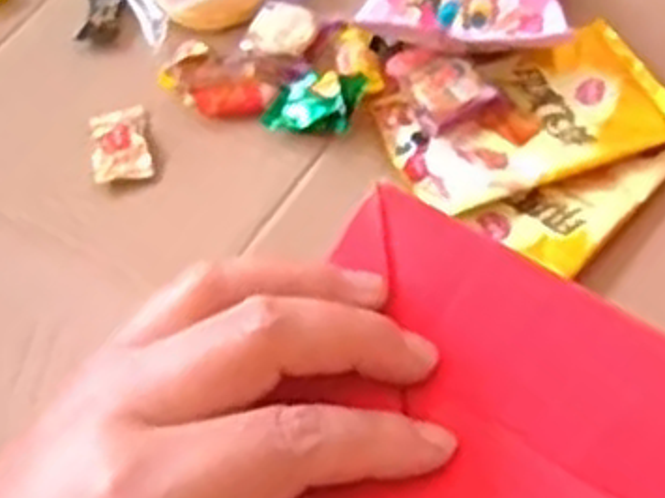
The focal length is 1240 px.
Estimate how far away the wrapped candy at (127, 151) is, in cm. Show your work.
Edges: (122, 109), (122, 184)
Actual size ≈ 4.2 cm
Apparent size = 184 − 109 = 75 px
Depth = focal length × actual size / apparent size = 1240 × 4.2 / 75 = 69.4 cm
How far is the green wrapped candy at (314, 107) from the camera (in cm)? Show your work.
Edges: (262, 123), (365, 79)
Actual size ≈ 6.3 cm
Apparent size = √((365 − 262)² + (123 − 79)²) = 112 px
Depth = focal length × actual size / apparent size = 1240 × 6.3 / 112 = 69.8 cm
